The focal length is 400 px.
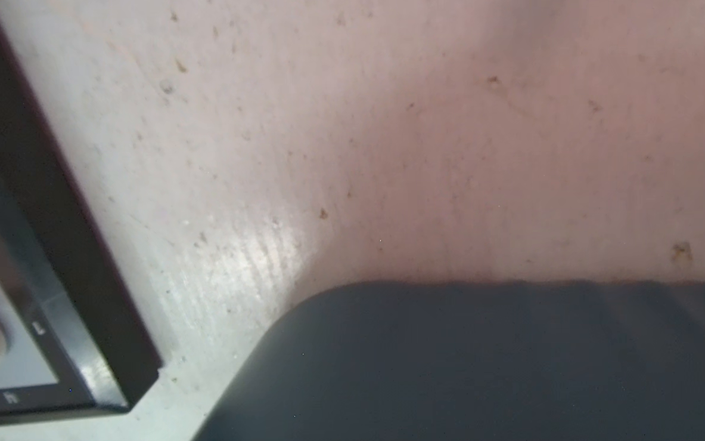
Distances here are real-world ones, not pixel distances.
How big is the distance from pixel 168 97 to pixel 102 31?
0.058 feet

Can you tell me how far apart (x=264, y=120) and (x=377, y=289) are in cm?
4.7

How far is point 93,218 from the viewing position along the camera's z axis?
0.118 metres

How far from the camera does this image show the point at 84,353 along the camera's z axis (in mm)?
117

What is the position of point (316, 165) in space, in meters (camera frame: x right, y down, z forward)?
(-0.008, -0.013, 0.100)

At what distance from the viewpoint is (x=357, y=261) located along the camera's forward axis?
0.109 metres

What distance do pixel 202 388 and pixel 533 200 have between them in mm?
114

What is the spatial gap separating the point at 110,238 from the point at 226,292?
3.3 cm

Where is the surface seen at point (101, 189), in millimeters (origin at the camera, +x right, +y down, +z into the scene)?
(-63, -8, 114)

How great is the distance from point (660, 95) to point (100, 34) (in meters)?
0.124

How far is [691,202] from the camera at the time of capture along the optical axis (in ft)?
0.278

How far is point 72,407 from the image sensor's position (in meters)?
0.125

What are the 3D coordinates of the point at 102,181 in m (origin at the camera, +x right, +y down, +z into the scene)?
(-0.062, -0.010, 0.113)

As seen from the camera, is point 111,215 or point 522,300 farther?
point 111,215

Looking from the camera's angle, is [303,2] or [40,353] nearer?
[303,2]

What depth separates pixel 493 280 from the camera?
10.3 centimetres

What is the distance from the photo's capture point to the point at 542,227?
0.311 feet

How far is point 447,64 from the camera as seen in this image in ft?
0.277

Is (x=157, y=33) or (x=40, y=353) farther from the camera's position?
(x=40, y=353)

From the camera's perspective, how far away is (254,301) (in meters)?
0.120
